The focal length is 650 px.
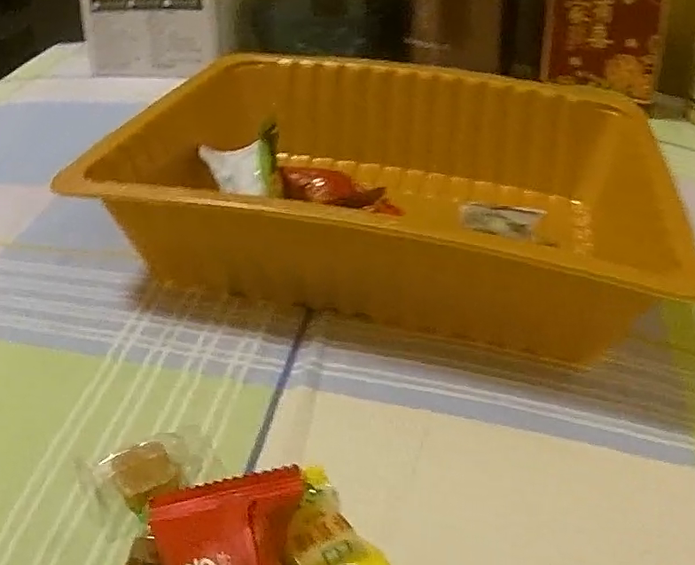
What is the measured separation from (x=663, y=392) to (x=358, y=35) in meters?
0.410

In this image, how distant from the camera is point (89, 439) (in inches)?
9.14

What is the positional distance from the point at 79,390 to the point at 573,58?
1.611 ft

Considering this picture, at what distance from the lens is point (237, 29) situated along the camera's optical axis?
57.2 cm

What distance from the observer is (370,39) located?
0.567 metres

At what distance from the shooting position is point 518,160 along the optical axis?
404 mm

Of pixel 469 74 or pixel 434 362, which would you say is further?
pixel 469 74

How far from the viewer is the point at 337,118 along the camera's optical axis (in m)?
0.423

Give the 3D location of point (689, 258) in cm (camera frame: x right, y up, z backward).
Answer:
(13.3, 1.5, -23.6)

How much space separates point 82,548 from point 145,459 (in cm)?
3.8

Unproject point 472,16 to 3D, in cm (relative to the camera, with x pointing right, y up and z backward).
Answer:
(11.2, 23.2, -53.6)

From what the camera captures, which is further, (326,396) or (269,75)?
(269,75)

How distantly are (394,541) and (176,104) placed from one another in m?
0.264

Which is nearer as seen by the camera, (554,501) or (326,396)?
(554,501)

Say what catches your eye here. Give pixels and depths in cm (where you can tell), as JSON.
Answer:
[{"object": "small grey packet", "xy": [501, 221]}, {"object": "yellow candy", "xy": [332, 540], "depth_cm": 18.8}, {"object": "orange tray", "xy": [647, 278], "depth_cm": 22.3}, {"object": "clear-wrapped brown candy", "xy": [142, 474]}, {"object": "white-green packet", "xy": [239, 163], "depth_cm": 34.0}, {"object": "red candy", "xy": [324, 185], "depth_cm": 33.6}]

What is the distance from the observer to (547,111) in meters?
0.387

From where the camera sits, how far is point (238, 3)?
55.9cm

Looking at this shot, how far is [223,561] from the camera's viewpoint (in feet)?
0.516
